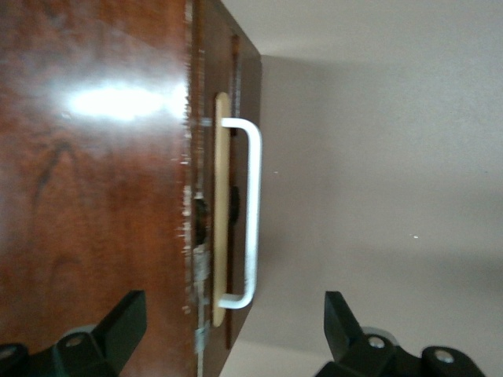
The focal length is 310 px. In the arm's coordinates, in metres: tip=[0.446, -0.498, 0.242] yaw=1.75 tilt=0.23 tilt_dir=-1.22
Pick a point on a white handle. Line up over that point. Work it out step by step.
White handle: pixel (229, 301)
Going straight down, the gripper lands at: (289, 213)
Gap right in the picture ≈ -0.034 m
Gap up in the picture ≈ -0.049 m
Picture right, in the arm's axes = (cos(yaw), sin(yaw)) = (cos(1.75), sin(1.75)) = (-0.178, 0.984)
Picture up, in the arm's axes = (-sin(yaw), cos(yaw)) = (-0.984, -0.178)
Move = gap right * picture right + gap up * picture up = -0.034 * (-0.178, 0.984) + (-0.049) * (-0.984, -0.178) = (0.054, -0.025) m
Goal = tip + move = (0.446, -0.498) + (0.054, -0.025) = (0.500, -0.523) m
Distance to move = sqrt(0.054^2 + (-0.025)^2) = 0.060 m
Lined up already (within 0.02 m)? 0.060 >= 0.02, so no
